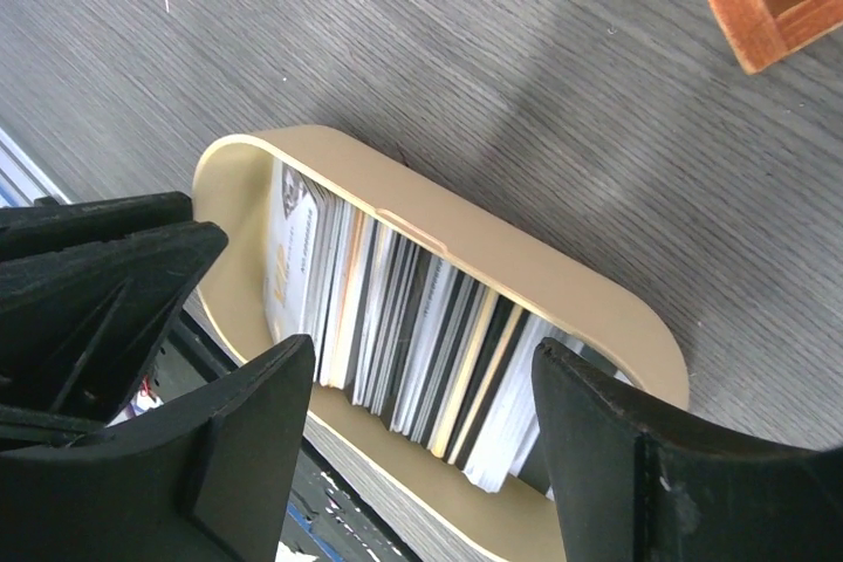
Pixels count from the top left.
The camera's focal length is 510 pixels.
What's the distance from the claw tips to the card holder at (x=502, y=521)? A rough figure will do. 8 centimeters
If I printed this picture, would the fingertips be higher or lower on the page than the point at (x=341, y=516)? higher
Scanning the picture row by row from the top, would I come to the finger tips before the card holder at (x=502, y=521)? yes
